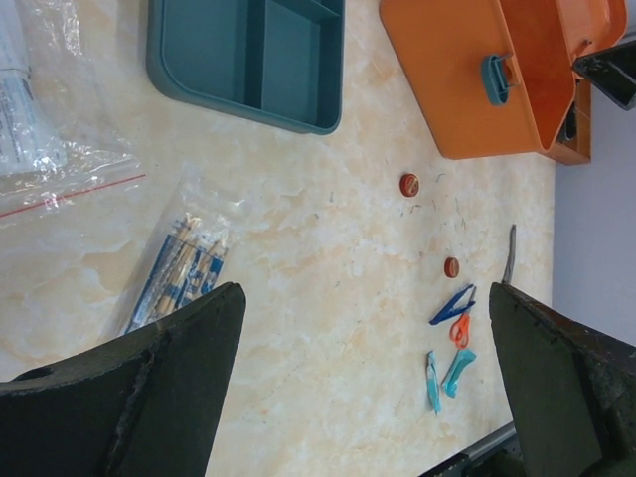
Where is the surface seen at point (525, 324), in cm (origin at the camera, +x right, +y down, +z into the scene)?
(5.5, 2.3, 10.9)

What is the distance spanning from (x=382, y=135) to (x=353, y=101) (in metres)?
0.051

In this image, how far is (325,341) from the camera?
396 mm

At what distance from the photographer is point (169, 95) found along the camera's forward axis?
29.6 centimetres

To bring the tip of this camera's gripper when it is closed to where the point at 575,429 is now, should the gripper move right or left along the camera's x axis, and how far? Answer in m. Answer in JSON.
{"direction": "right", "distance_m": 0.037}

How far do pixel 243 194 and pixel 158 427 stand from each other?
0.258 metres

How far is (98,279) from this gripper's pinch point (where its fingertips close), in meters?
0.193

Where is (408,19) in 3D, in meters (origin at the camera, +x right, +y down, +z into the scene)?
(0.092, -0.221, 0.422)

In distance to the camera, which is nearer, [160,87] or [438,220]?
[160,87]

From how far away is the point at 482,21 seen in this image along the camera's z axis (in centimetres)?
37.5

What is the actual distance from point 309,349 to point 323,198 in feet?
0.445

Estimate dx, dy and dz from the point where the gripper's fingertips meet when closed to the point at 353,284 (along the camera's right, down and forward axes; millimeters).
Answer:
(19, 26, 271)

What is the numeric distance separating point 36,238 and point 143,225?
0.057 m

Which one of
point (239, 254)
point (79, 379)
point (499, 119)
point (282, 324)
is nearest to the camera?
point (79, 379)

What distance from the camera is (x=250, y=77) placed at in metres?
0.332

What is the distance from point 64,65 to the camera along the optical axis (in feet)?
0.854

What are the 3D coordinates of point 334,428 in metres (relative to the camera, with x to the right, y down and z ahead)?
(0.016, 0.179, 0.404)

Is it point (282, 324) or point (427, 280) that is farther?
point (427, 280)

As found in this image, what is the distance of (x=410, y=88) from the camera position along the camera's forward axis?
48.0cm

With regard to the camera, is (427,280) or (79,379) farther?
(427,280)

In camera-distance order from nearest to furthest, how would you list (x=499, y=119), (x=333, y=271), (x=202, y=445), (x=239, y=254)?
1. (x=202, y=445)
2. (x=239, y=254)
3. (x=333, y=271)
4. (x=499, y=119)

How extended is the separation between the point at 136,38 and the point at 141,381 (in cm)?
26.6

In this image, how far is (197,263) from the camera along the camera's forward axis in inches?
12.14

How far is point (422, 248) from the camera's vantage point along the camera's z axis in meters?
0.497

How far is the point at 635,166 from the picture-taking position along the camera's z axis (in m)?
0.756

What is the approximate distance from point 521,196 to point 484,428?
374 millimetres

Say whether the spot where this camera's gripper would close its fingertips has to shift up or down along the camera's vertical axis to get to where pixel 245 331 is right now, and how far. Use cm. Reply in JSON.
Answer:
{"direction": "down", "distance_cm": 5.3}
